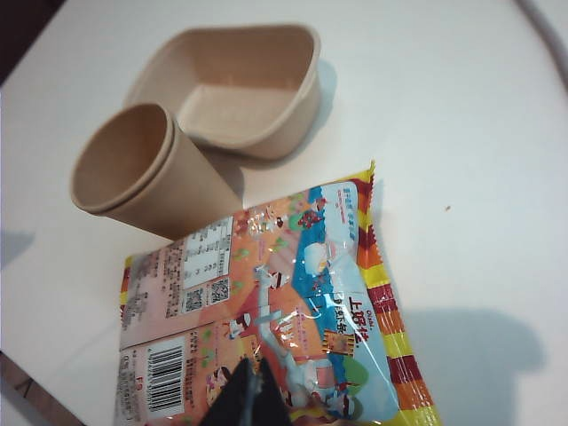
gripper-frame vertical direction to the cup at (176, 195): down
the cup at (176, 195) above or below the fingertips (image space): above
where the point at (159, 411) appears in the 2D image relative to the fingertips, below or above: below
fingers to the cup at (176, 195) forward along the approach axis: 149 mm
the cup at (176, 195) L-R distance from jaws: 62 mm left
